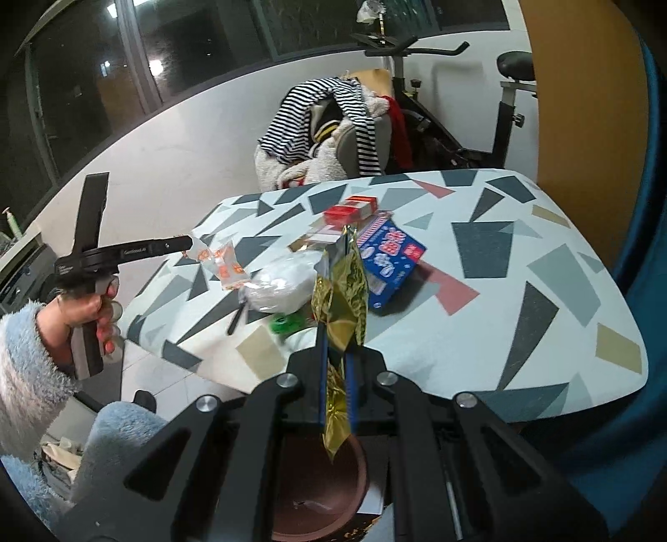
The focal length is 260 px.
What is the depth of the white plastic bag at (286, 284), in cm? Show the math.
True span ≈ 6.6 cm
Edges: (277, 259), (297, 310)
Span in the image = √((297 − 277)² + (310 − 259)²) = 55 px
Distance = focal length × true span / span in the image = 260 × 6.6 / 55 = 31.2 cm
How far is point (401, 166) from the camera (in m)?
1.02
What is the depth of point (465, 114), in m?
1.03
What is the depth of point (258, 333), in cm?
33.4
